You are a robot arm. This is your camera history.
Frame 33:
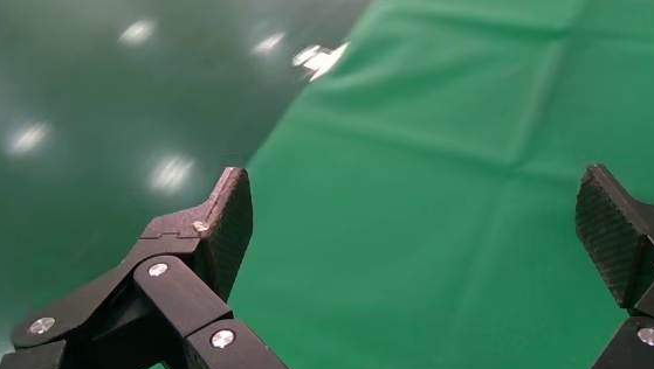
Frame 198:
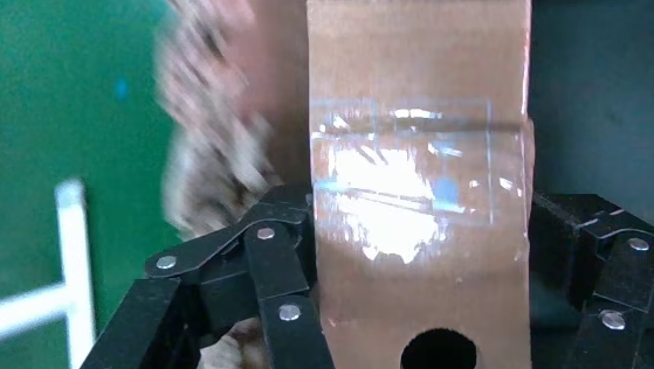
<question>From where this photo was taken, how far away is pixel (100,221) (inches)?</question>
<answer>Around 14.7 in</answer>
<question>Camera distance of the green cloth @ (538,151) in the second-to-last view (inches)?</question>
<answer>Around 23.0 in</answer>
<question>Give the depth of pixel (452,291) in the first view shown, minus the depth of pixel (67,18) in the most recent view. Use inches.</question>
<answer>5.9 in</answer>
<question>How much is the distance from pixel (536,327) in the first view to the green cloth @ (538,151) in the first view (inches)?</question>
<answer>Around 8.3 in</answer>
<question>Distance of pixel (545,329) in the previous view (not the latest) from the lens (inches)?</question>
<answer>Around 18.8 in</answer>
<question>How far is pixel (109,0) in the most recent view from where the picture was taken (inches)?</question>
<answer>Around 14.2 in</answer>
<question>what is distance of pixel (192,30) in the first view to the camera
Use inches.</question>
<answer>Around 32.7 in</answer>
